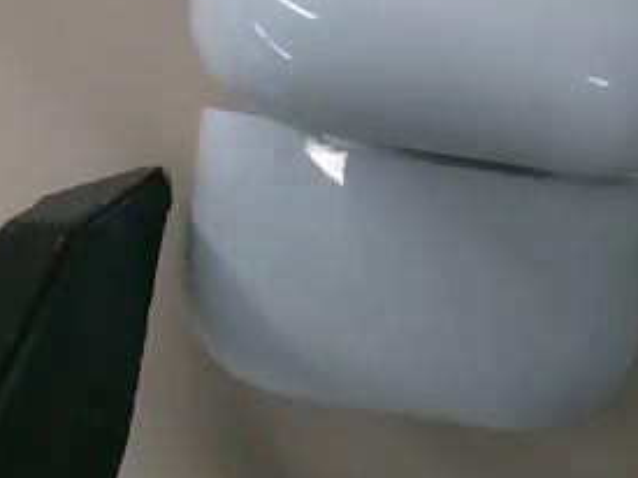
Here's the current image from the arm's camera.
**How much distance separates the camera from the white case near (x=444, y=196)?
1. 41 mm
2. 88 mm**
2. 88 mm

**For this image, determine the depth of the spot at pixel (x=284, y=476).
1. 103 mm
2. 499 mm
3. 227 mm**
1. 103 mm

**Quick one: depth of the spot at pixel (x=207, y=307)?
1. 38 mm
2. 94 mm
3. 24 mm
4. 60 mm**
2. 94 mm

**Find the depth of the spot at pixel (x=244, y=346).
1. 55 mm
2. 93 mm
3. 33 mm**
2. 93 mm

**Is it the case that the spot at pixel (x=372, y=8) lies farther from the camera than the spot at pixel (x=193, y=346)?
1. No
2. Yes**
1. No

